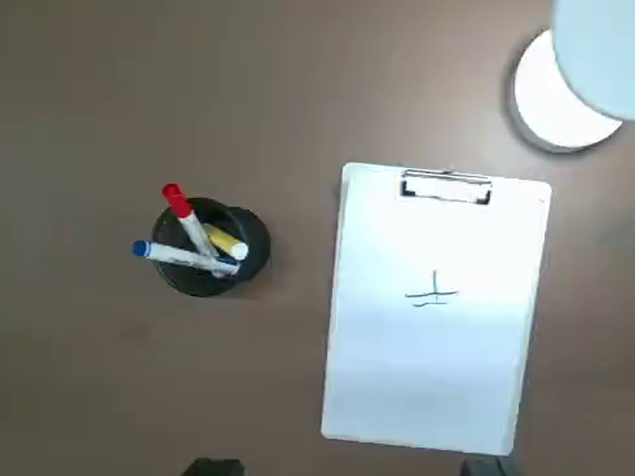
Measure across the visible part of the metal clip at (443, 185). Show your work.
Real size ~ 9.4 cm
Endpoints: (401, 181), (490, 191)
Size in the image = sqrt((490 - 401)**2 + (191 - 181)**2) = 90 px
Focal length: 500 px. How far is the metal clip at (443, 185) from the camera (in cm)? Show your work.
Distance from the camera = focal length * real size / size in the image = 500 * 9.4 / 90 = 52.2 cm
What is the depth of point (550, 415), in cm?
57.0
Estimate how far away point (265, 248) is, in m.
0.520
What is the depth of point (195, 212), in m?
0.485
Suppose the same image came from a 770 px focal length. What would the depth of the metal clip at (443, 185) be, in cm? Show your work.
Distance from the camera = focal length * real size / size in the image = 770 * 9.4 / 90 = 80.4 cm
